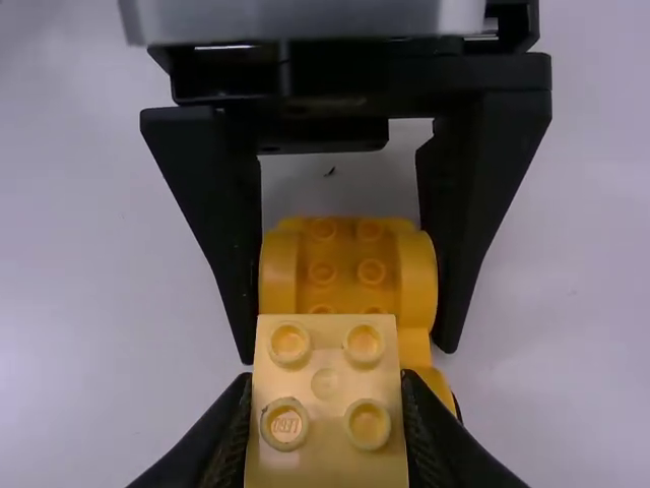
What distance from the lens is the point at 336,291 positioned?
11.4 cm

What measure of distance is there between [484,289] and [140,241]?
143mm

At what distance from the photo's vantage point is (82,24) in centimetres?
25.2

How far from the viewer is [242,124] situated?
0.116m

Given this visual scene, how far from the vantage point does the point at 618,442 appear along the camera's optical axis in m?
0.124

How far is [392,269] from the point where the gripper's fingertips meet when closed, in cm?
4.1

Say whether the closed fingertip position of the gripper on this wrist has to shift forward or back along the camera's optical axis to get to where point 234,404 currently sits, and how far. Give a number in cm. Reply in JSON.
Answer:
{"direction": "back", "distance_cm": 1.8}

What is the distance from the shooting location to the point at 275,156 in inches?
7.44

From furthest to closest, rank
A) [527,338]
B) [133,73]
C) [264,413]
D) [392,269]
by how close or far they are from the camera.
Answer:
[133,73] → [527,338] → [392,269] → [264,413]

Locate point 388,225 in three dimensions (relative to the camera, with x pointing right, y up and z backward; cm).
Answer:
(1.9, 0.7, -12.2)

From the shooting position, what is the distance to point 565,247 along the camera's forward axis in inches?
6.21

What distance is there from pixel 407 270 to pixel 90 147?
0.574ft

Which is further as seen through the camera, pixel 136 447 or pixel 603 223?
pixel 603 223

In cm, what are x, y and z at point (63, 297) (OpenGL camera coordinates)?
(-10.6, -2.0, -15.9)

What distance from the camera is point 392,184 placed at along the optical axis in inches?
6.99

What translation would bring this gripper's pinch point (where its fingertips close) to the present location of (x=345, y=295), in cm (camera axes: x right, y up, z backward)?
(0.5, 2.2, -1.9)

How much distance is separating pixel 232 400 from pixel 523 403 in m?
0.101

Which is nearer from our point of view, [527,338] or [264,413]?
[264,413]

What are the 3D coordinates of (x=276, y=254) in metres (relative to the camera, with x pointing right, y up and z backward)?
(-0.014, -0.002, -0.112)

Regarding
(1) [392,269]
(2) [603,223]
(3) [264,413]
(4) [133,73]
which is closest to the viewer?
(3) [264,413]

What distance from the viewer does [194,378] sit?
5.55 inches

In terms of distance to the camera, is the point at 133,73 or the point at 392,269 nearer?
the point at 392,269

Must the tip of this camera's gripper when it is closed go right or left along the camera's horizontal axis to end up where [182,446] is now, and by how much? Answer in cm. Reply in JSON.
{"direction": "left", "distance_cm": 2.3}

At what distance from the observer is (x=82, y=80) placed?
22.5cm

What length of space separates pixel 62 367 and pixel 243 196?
100 mm

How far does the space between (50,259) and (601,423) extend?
217mm

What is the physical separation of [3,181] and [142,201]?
0.075m
